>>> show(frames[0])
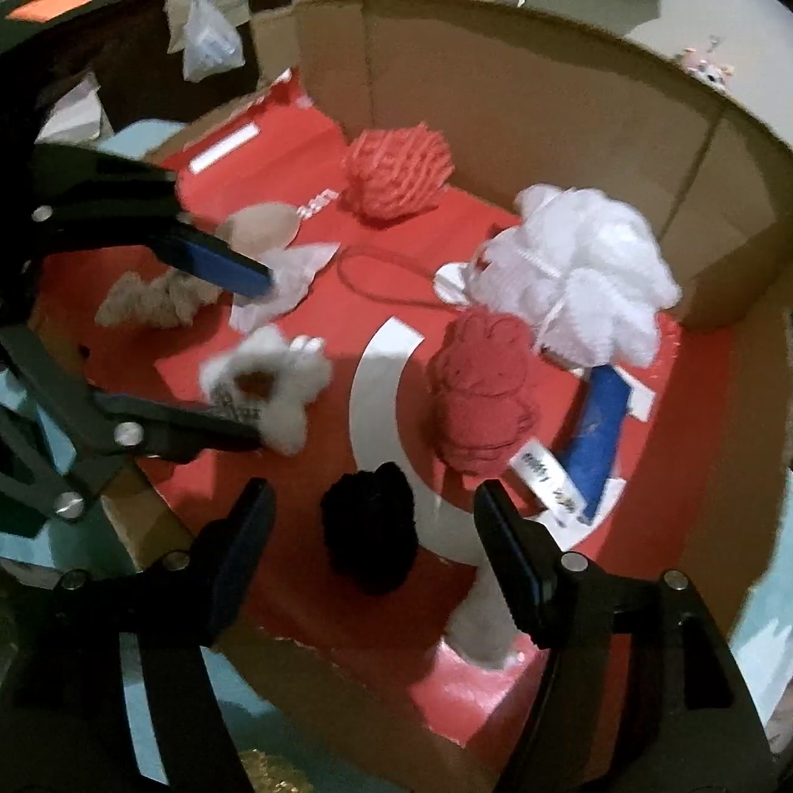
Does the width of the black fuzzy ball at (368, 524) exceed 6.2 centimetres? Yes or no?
no
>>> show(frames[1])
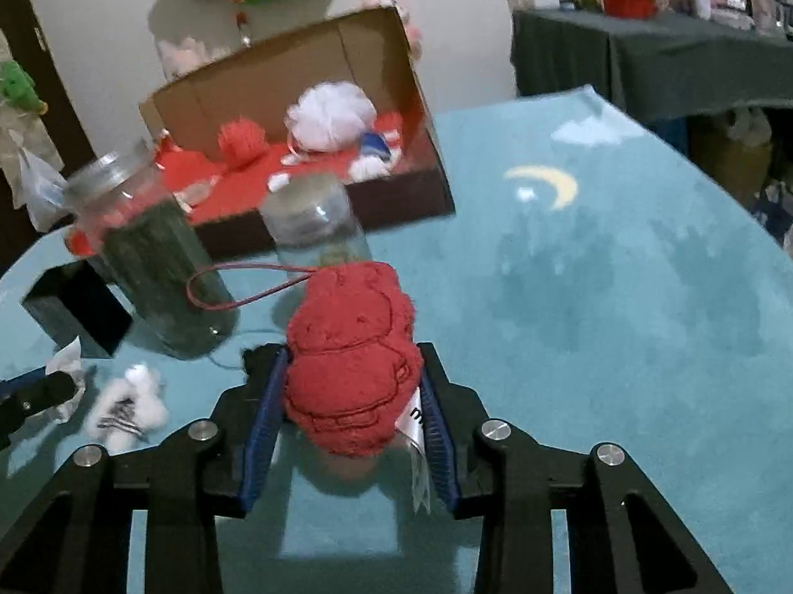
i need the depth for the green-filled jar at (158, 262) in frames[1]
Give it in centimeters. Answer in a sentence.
The distance from the camera to the green-filled jar at (158, 262) in frames[1] is 19 centimetres.
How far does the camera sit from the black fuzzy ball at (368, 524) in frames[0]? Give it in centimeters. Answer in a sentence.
The camera sees the black fuzzy ball at (368, 524) in frames[0] at a depth of 11 centimetres.
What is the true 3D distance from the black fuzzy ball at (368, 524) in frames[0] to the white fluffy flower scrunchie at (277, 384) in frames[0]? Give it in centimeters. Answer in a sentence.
The distance from the black fuzzy ball at (368, 524) in frames[0] to the white fluffy flower scrunchie at (277, 384) in frames[0] is 7 centimetres.
